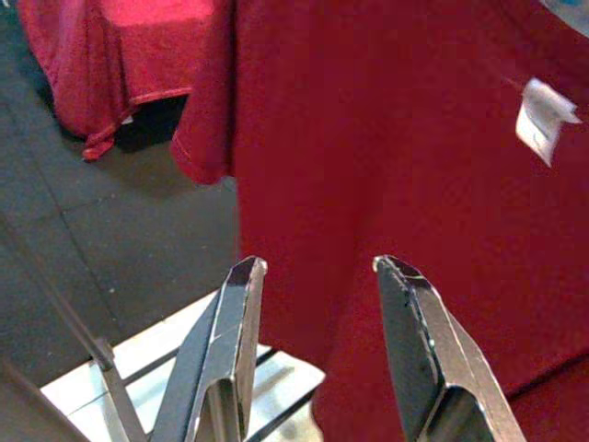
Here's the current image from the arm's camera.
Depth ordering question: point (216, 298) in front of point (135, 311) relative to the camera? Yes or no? yes
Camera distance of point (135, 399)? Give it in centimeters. 76.6 cm
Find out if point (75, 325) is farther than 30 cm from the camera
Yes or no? yes
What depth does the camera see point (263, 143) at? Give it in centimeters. 34.0 cm
